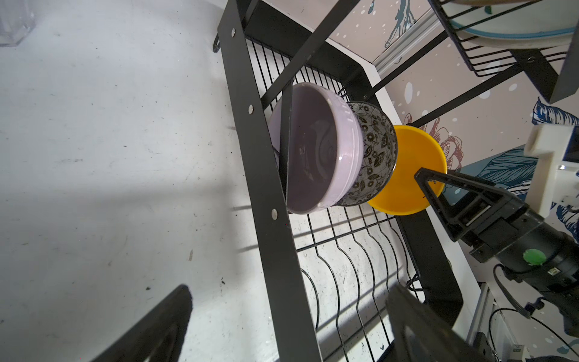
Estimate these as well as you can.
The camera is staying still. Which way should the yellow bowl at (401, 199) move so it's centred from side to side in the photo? Left
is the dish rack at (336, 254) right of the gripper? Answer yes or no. Yes
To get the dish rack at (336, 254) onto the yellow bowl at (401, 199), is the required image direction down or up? Up
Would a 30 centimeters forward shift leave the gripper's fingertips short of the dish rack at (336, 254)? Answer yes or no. No
